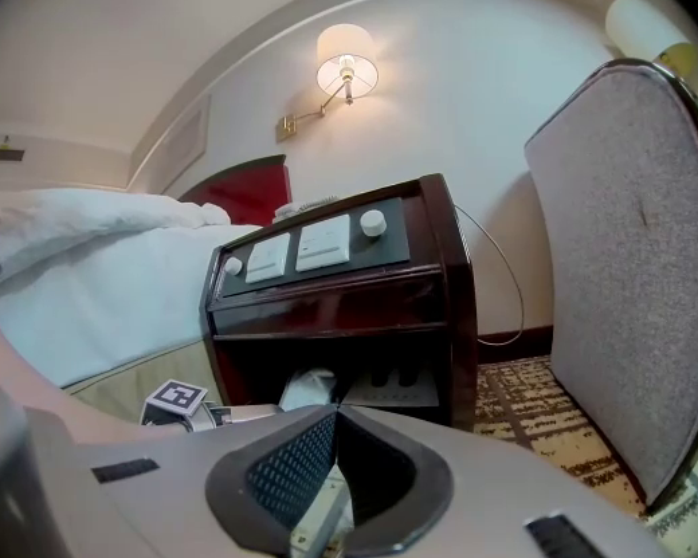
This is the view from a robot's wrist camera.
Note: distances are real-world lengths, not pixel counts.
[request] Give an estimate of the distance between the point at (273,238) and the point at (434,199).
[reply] Roughly 28.3cm.
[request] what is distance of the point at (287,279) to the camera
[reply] Roughly 32.0cm.
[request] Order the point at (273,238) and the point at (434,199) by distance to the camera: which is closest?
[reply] The point at (434,199).
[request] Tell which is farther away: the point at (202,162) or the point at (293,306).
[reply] The point at (202,162).
